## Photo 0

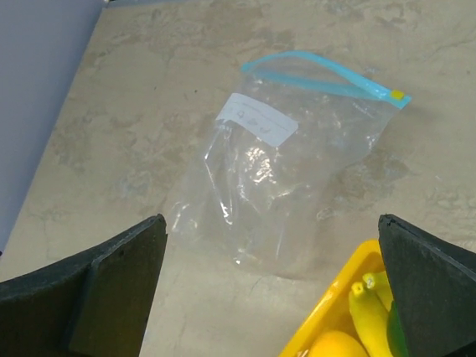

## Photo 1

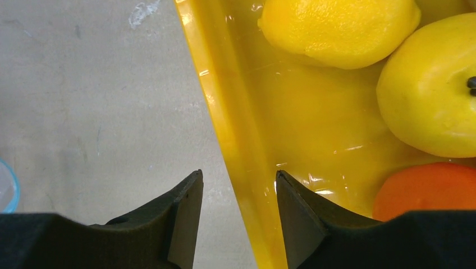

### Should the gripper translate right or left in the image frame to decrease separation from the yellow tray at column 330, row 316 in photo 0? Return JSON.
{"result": "right"}

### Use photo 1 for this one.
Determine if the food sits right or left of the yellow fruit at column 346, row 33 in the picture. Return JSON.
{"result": "right"}

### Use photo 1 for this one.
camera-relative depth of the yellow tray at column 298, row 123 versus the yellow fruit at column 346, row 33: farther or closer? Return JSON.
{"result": "farther"}

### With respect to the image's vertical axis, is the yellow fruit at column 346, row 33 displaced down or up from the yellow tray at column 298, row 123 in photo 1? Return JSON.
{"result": "up"}

